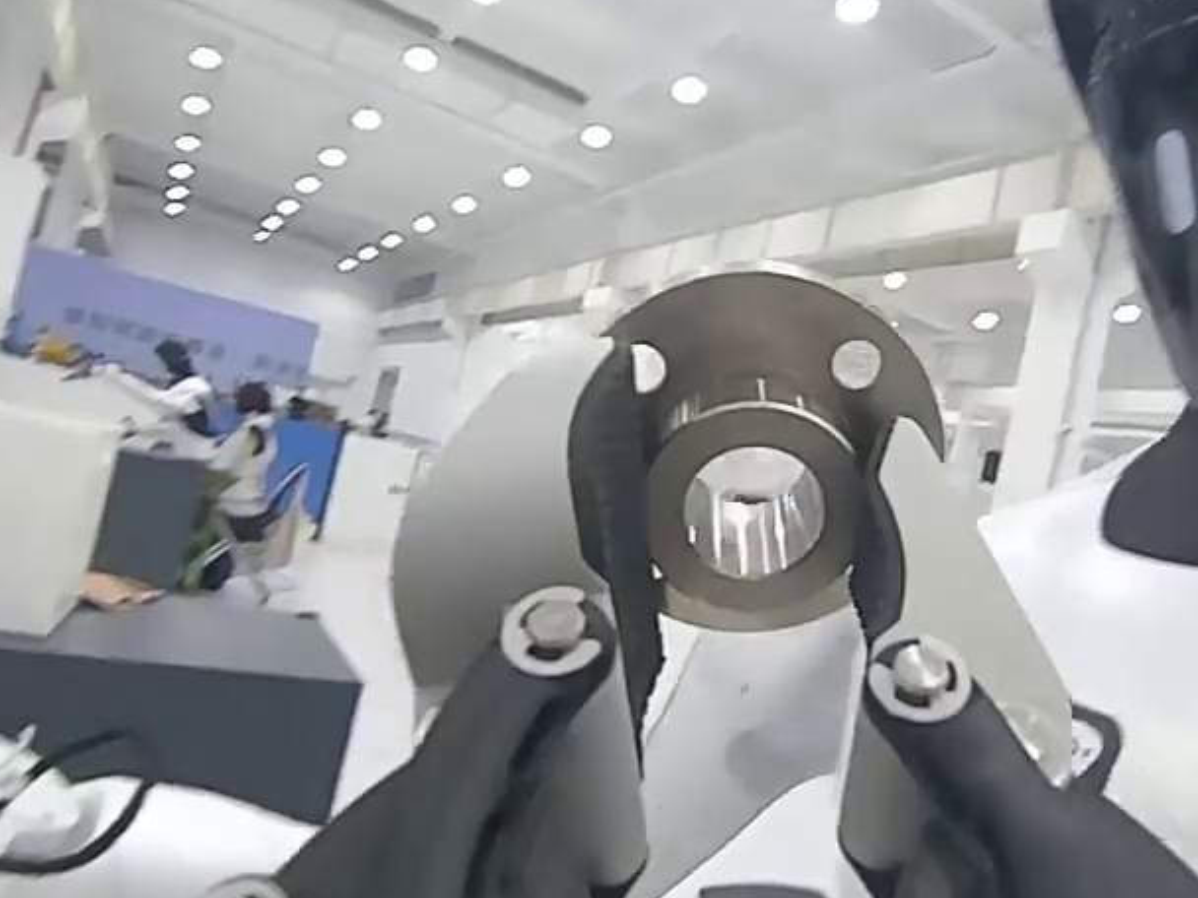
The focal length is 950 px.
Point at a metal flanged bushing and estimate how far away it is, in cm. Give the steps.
Location: (785, 384)
Edges: (756, 268), (818, 615)
Size in the image = sqrt((818 - 756)^2 + (615 - 268)^2) = 352 px
Actual size ≈ 5.2 cm
Depth = focal length * actual size / size in the image = 950 * 5.2 / 352 = 14.0 cm
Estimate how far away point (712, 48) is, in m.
6.21
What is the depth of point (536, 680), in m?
0.09
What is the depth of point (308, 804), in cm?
112.5
